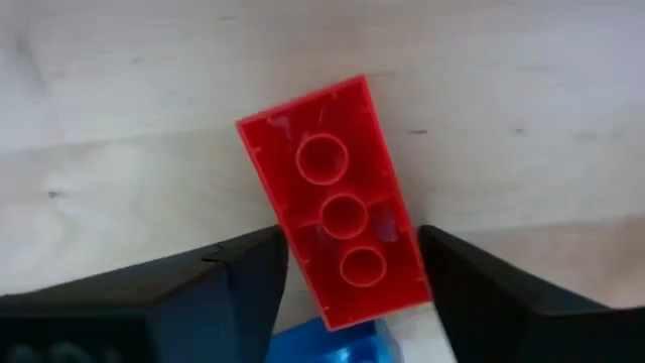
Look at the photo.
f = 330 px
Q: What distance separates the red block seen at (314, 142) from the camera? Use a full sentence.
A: The photo places the red block seen at (314, 142) at a depth of 8.4 centimeters.
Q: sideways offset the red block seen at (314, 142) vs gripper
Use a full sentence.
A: To line the gripper up with the red block seen at (314, 142), it needs to move 1.3 centimeters left.
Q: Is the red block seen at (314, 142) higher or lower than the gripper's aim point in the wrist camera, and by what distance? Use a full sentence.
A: For the arm to point straight at the red block seen at (314, 142), its up/down shift in the gripper's own frame is 3.7 centimeters up.
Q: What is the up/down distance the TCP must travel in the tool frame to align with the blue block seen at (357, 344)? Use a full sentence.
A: In the gripper's frame, the blue block seen at (357, 344) sits relative to its pointing line, up or down, at 2.8 centimeters down.
